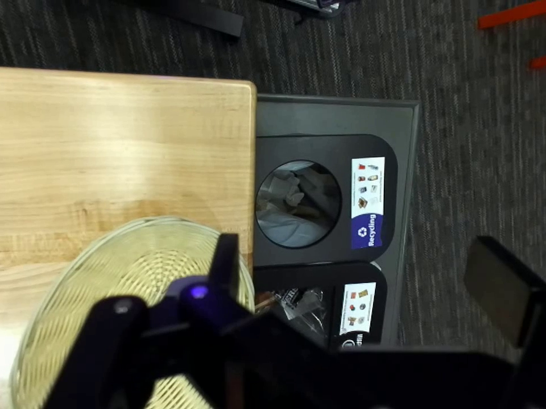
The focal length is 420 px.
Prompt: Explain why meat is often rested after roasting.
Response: Resting lets the juices settle back through the meat, so less is lost when it is carved.

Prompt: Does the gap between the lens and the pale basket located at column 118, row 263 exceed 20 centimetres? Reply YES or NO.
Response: YES

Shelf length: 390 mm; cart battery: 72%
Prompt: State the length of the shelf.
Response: 390 mm

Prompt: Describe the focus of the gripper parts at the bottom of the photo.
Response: Dark and somewhat blurry

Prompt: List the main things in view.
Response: Wooden tabletop, woven basket, waste bins, labels, dark carpet, gripper

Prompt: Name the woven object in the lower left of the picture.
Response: It is a pale yellow woven basket.

